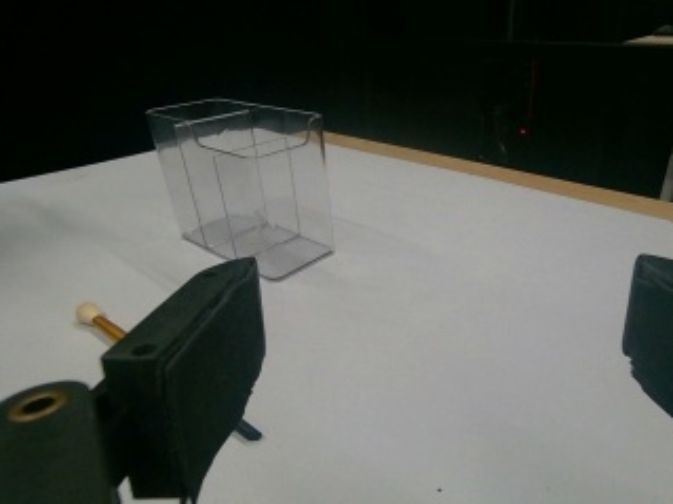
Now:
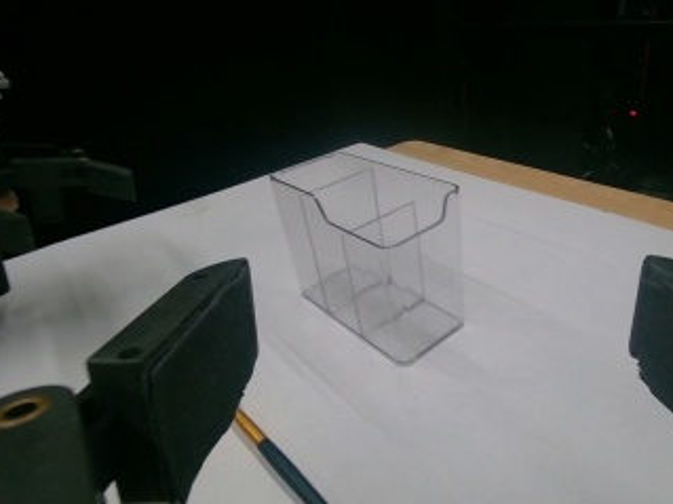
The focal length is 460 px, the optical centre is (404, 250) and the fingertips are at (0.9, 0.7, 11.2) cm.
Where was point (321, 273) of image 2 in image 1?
[202, 219]
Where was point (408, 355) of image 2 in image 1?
[278, 273]
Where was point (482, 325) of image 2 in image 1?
[352, 254]
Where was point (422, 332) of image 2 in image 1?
[294, 257]
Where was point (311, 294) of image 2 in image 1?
[191, 236]
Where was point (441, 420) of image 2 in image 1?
[305, 318]
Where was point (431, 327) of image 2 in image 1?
[302, 254]
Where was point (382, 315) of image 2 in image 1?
[258, 248]
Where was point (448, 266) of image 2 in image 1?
[319, 211]
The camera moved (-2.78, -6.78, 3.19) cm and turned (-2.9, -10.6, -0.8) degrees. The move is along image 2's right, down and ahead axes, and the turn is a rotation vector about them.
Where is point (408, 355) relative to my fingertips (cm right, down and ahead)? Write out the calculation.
Same point in image 1: (278, 273)
Lens distortion: small
Without the rotation = (278, 273) rotated by (2.9, 10.6, 0.8) degrees = (366, 248)
Disparity in y = 248 - 355 = -107 px
Pixels from centre = 248 - 250 = -2 px
Depth = (focal length * move down - pixels from centre * move ahead) / disparity = (460 * (-6.78) - (-2) * 3.19) / (-107) = (-3118.8 - (-6.38)) / (-107) = -3112.42 / (-107) = 29.1 cm
Right of the camera = (x - centre x) * depth / focal length = (408 - 404) * 29.1 / 460 = 0.3 cm
Down from the camera = (y - centre y) * depth / focal length = (355 - 250) * 29.1 / 460 = 6.6 cm
Offset = (right, down, depth) - fingertips = (0.3, 6.6, 29.1) - (0.9, 0.7, 11.2) = (-0.6, 5.9, 17.9) cm
Would closing now pinch that exact spot? no
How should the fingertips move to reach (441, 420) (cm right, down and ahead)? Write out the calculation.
Same point in image 1: (305, 318)
Lens distortion: small
Without the rotation = (305, 318) rotated by (2.9, 10.6, 0.8) degrees = (391, 292)
Disparity in y = 292 - 420 = -128 px
Pixels from centre = 292 - 250 = 42 px
Depth = (focal length * move down - pixels from centre * move ahead) / disparity = (460 * (-6.78) - 42 * 3.19) / (-128) = (-3118.8 - 133.98) / (-128) = -3252.78 / (-128) = 25.4 cm
Right of the camera = (x - centre x) * depth / focal length = (441 - 404) * 25.4 / 460 = 2.0 cm
Down from the camera = (y - centre y) * depth / focal length = (420 - 250) * 25.4 / 460 = 9.4 cm
Offset = (right, down, depth) - fingertips = (2.0, 9.4, 25.4) - (0.9, 0.7, 11.2) = (1.1, 8.7, 14.2) cm
Would closing now pinch that exact spot? no
